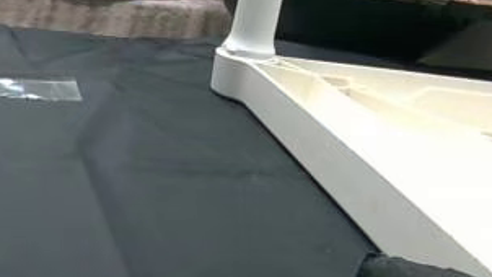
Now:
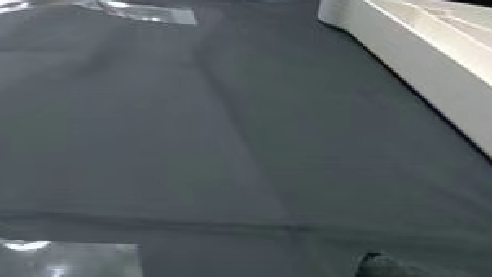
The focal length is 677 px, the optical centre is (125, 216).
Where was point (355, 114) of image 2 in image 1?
[249, 208]
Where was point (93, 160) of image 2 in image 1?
out of view
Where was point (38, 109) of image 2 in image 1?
out of view
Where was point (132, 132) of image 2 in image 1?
out of view
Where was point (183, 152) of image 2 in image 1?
out of view
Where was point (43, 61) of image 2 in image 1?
out of view
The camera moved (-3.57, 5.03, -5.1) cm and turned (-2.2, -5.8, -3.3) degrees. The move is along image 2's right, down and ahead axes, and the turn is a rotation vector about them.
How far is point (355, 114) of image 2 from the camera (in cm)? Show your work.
Match in image 1: (249, 208)
Lens distortion: small
Without the rotation = (249, 208) rotated by (2.2, 5.8, 3.3) degrees = (323, 191)
Disparity in y = 191 − 114 = 77 px
Pixels from centre = 191 − 216 = -25 px
Depth = (focal length × move down − pixels from centre × move ahead) / disparity = (677 × 5.03 − (-25) × (-5.1)) / 77 = (3405.31 − 127.5) / 77 = 3277.81 / 77 = 42.6 cm
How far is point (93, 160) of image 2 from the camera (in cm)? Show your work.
Match in image 1: out of view, so can't triangulate
Estimated depth ≈ 32.0 cm
